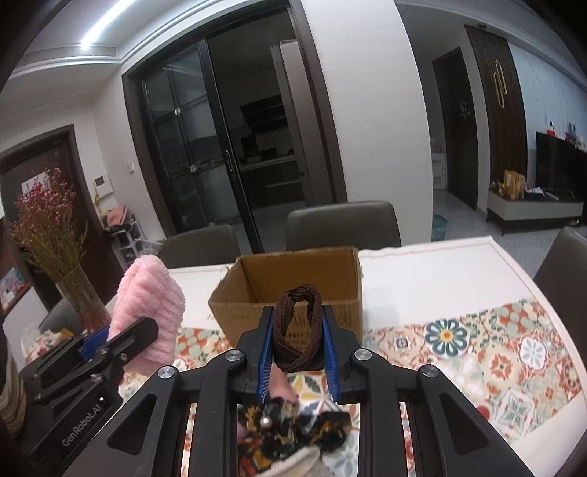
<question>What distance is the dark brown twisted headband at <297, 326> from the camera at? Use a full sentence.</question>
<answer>In this image, the depth of the dark brown twisted headband at <297, 326> is roughly 30.7 cm.</answer>
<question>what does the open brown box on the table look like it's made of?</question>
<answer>cardboard</answer>
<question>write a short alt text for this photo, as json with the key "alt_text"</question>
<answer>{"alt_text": "a robot gripper holding a dark brown hair band over a dining table with an open box on it"}</answer>
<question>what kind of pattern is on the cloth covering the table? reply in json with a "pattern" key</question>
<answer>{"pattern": "colorful floral tile print"}</answer>
